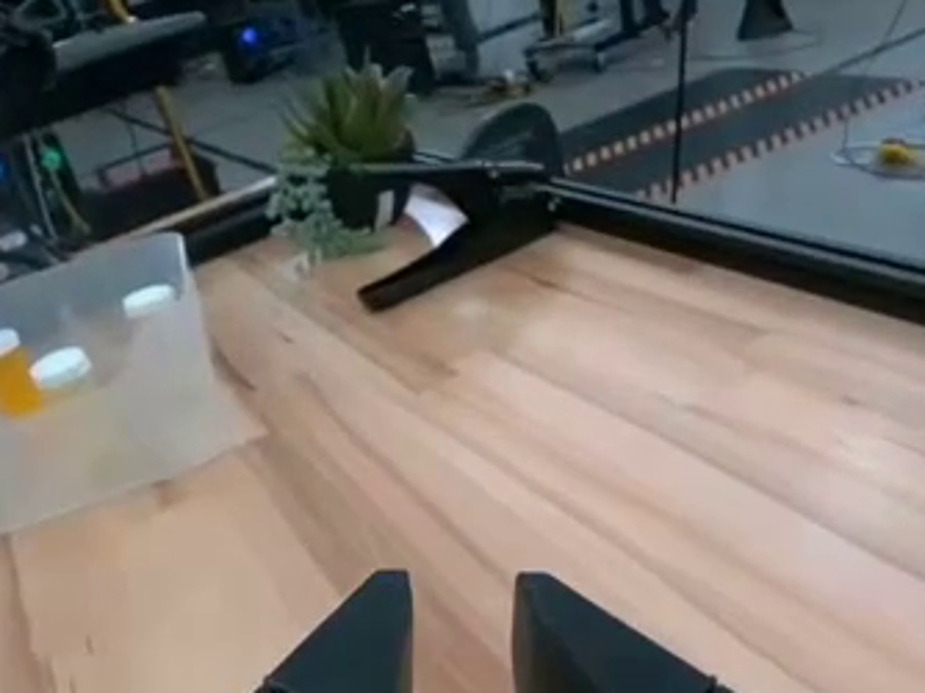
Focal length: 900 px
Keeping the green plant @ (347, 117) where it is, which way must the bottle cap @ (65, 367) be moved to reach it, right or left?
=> right
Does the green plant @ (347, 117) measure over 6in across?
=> no
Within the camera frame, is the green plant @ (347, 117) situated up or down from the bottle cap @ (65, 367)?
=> up
